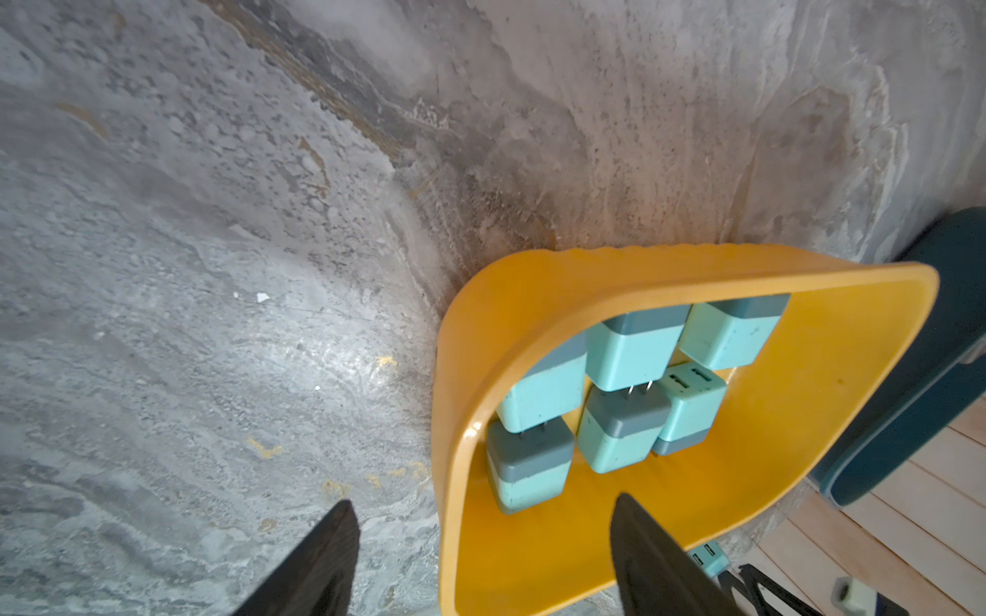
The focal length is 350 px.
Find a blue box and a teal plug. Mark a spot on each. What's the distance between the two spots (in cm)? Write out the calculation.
Blue box: pixel (546, 394), depth ≈ 14.8 cm
Teal plug: pixel (727, 332), depth ≈ 17.7 cm
Difference in the image plane ≈ 10.1 cm
Depth difference = 17.7 − 14.8 = 2.9 cm
Distance = √(difference in the image plane² + depth difference²) = √(10.1² + 2.9²) = 10.5 cm
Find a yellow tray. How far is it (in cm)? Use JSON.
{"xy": [522, 563], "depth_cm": 16.7}
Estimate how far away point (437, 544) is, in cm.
22.5
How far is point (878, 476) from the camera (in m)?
0.313
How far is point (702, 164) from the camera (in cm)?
15.9
